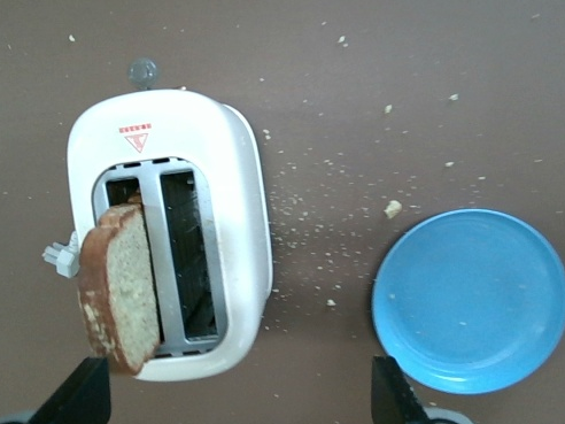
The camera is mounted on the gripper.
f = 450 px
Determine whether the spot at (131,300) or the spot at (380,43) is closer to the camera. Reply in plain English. The spot at (131,300), by the look of it.
